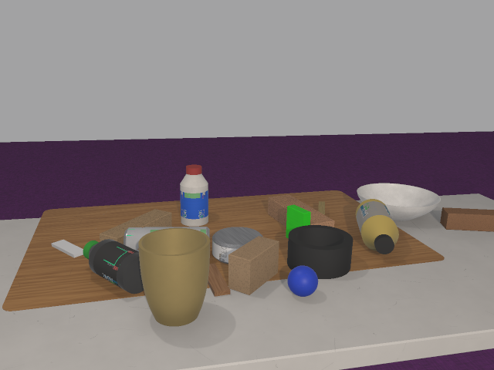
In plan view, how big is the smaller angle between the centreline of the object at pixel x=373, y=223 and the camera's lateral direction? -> Approx. 83°.
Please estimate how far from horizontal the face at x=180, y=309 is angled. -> Approx. 77°.
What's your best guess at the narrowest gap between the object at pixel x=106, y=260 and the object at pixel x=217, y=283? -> Approx. 75 millimetres.
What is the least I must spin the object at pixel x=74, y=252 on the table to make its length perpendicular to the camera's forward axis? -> Approx. 39°.
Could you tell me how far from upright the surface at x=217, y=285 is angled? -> Approx. 89°.
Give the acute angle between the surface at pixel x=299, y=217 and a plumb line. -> Approx. 0°.
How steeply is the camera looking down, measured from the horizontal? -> Approx. 16°.
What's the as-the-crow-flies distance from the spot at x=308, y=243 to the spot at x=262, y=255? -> Approx. 141 millimetres.
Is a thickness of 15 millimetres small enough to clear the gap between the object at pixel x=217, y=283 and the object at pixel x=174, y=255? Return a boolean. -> True
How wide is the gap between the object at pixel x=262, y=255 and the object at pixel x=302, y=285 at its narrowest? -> Approx. 38 millimetres.
